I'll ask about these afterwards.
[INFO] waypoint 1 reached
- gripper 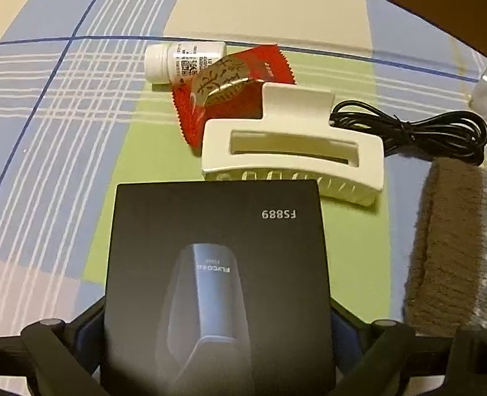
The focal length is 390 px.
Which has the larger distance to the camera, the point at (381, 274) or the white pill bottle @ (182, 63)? The white pill bottle @ (182, 63) is further.
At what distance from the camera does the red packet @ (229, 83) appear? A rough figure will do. Its depth is about 0.20 metres.
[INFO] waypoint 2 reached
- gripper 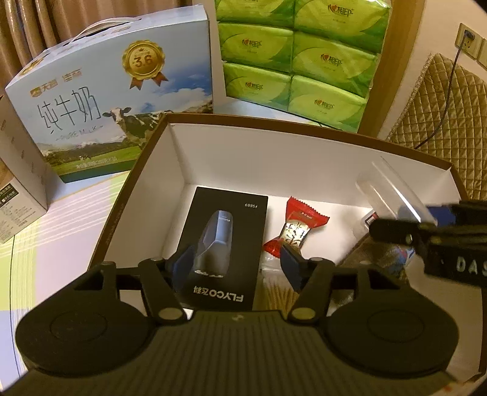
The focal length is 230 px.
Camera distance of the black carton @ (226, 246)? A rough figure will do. Close to 0.21 metres.
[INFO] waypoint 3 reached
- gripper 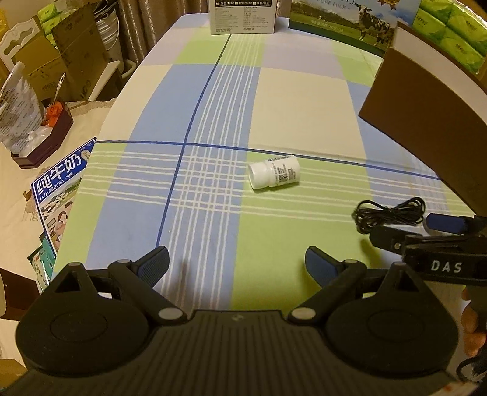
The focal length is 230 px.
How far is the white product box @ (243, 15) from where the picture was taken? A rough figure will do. The white product box @ (243, 15) sits about 0.34 metres away.
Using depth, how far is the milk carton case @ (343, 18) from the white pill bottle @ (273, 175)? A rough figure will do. roughly 0.43 metres
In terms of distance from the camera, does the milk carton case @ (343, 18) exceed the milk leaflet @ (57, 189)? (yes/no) No.
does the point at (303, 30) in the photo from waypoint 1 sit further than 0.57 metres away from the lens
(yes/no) No.
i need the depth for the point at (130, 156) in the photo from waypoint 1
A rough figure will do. I'd estimate 0.21 metres.
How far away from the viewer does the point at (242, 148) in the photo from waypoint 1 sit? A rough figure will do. Maybe 0.19 metres.
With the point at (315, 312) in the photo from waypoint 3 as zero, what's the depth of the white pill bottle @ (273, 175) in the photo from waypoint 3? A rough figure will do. Roughly 0.15 metres farther from the camera.
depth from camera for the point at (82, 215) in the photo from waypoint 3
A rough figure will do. The camera is 0.21 metres from the point at (82, 215) in the photo from waypoint 3.
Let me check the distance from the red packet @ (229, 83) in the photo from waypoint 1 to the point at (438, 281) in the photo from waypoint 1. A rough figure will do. Best guess: 0.14 metres.
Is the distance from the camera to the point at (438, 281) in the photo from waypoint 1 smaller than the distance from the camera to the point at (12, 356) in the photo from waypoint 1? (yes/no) No.
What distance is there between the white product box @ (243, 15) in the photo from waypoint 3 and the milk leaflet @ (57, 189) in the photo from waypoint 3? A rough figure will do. I get 0.54 metres.
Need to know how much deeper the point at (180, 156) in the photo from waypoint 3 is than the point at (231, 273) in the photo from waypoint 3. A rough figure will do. About 0.06 metres.
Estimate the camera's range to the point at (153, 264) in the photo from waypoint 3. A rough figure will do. I'd estimate 0.12 metres.
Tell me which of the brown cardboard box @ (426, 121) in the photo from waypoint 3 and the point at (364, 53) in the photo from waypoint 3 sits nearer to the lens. Should be the brown cardboard box @ (426, 121) in the photo from waypoint 3.
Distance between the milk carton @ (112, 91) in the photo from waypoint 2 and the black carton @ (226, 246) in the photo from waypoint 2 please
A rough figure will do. The distance is about 0.21 metres.
